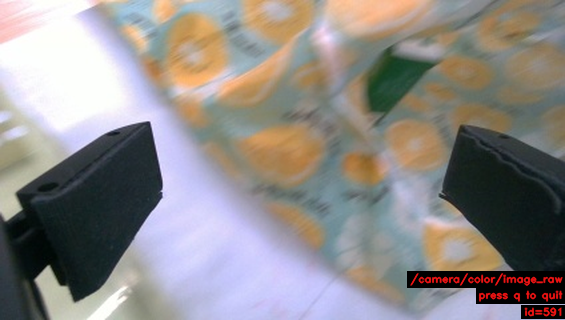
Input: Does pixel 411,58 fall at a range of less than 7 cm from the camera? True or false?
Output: false
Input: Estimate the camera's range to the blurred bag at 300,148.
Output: 15.3 cm
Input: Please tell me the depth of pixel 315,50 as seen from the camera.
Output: 13.6 cm
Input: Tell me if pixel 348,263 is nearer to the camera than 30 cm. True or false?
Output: true
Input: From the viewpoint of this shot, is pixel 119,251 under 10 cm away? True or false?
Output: true
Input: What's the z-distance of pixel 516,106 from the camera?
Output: 25.4 cm
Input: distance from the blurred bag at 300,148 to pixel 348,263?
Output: 8.2 cm
